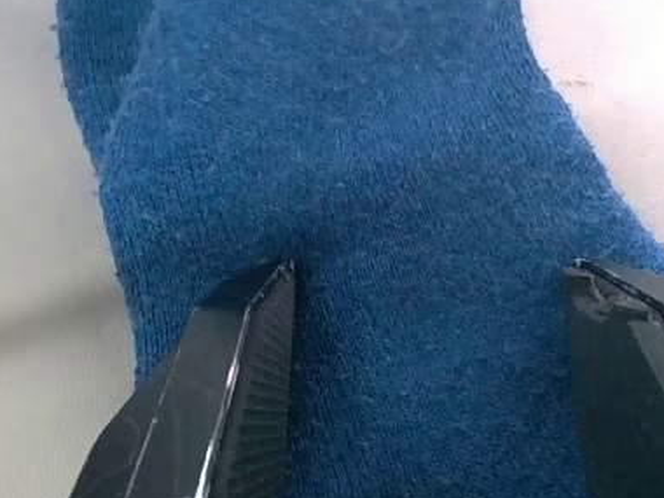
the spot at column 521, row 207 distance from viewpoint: 0.10 m
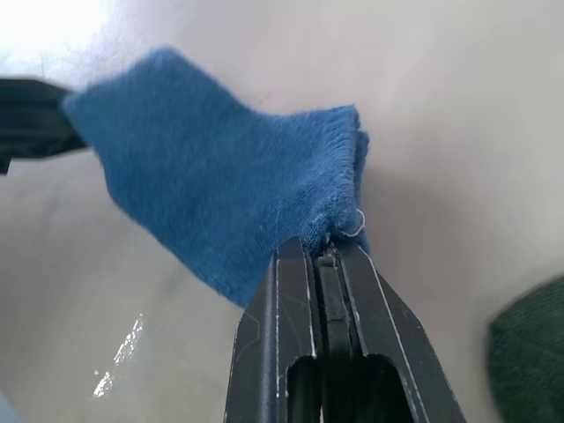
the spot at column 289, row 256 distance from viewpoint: 0.08 m
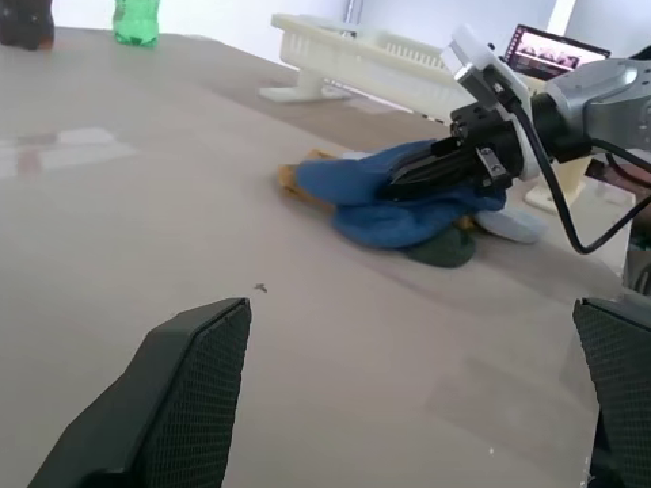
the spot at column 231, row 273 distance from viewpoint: 0.29 m
